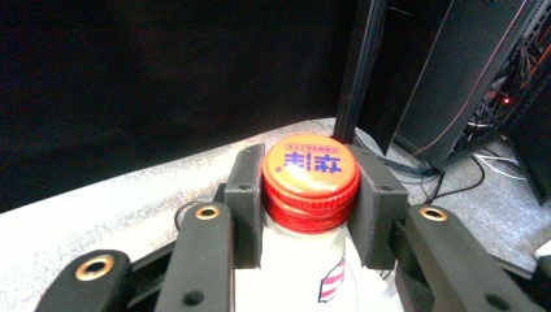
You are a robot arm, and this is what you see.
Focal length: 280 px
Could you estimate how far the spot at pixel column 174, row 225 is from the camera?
Along the camera's viewing axis, the spot at pixel column 174, row 225 is 115.8 cm out.

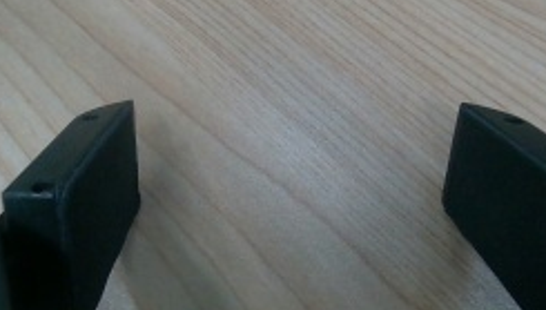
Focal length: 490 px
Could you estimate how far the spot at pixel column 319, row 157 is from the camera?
Along the camera's viewing axis, the spot at pixel column 319, row 157 is 11.5 cm out.

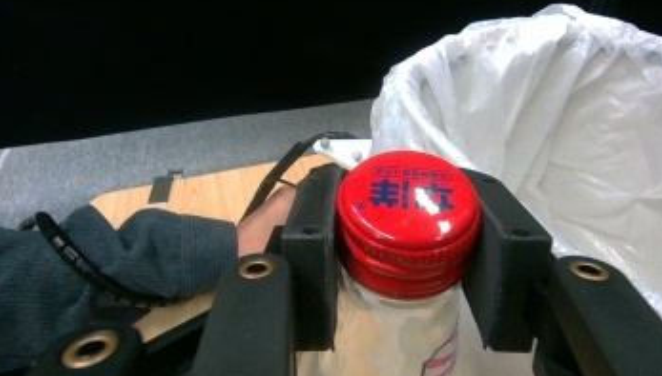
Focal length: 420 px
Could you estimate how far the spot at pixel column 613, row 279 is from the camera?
Along the camera's viewing axis, the spot at pixel column 613, row 279 is 6.7 cm out.

